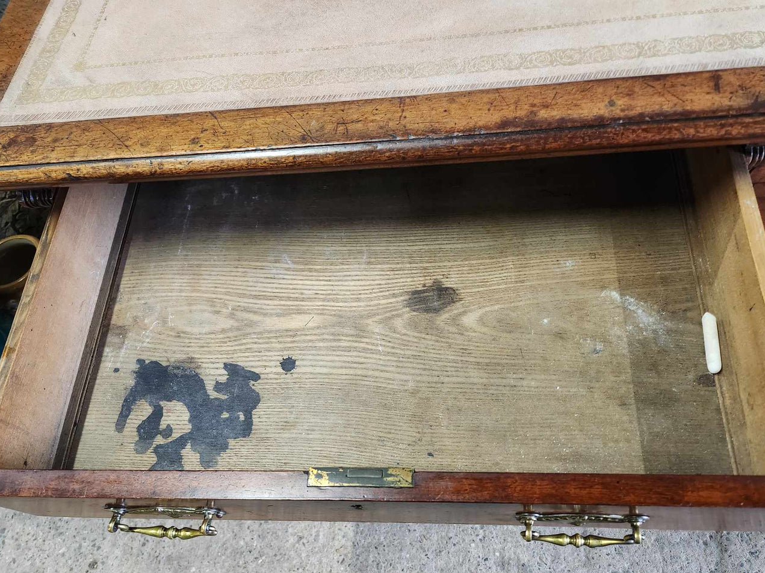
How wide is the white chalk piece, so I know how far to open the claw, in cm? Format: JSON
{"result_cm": 1.3}
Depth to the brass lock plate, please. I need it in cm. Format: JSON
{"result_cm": 56.7}
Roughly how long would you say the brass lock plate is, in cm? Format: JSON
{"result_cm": 8.1}
